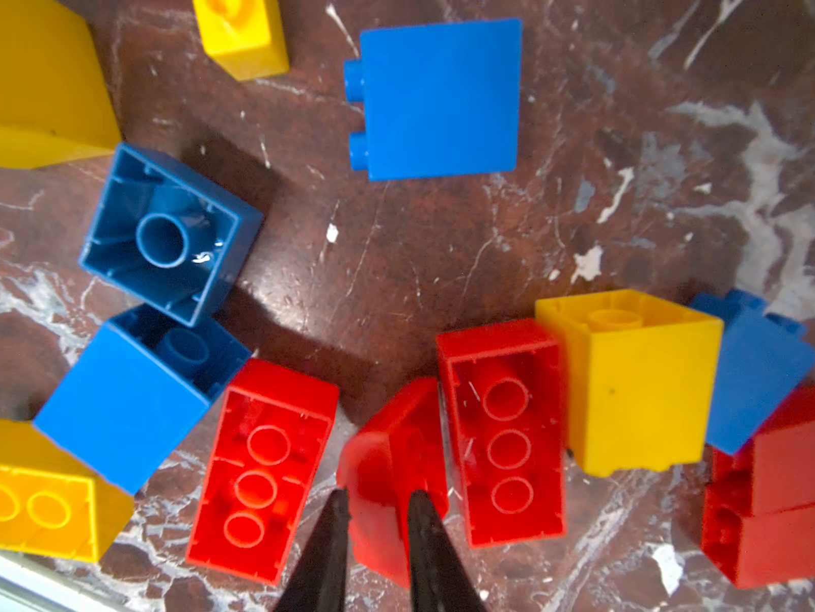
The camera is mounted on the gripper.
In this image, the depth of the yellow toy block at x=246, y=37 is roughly 78 mm.
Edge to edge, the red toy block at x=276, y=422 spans 31 mm.
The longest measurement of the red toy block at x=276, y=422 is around 66 mm.
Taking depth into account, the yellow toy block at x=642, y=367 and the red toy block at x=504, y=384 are 33 mm apart.
